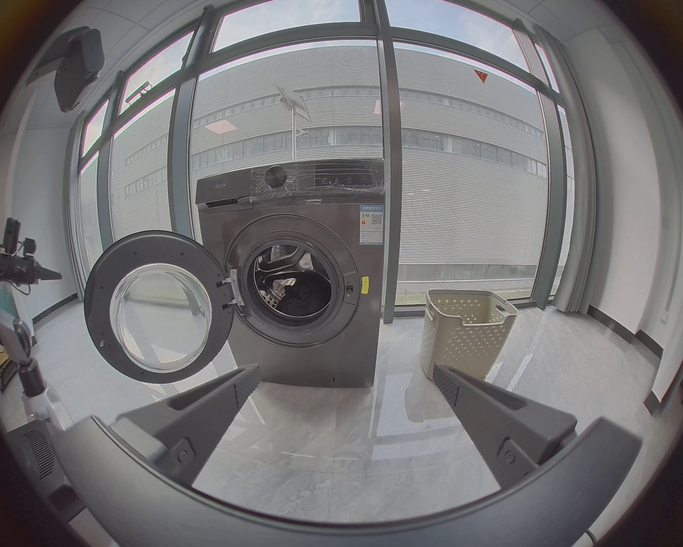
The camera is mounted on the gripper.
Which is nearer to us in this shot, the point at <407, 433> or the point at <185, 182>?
point at <407, 433>
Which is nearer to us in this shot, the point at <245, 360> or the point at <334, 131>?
point at <245, 360>
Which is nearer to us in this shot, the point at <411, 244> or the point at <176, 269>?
point at <176, 269>
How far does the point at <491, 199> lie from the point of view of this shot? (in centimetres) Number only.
96.0
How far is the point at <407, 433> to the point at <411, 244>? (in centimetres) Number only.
95.5
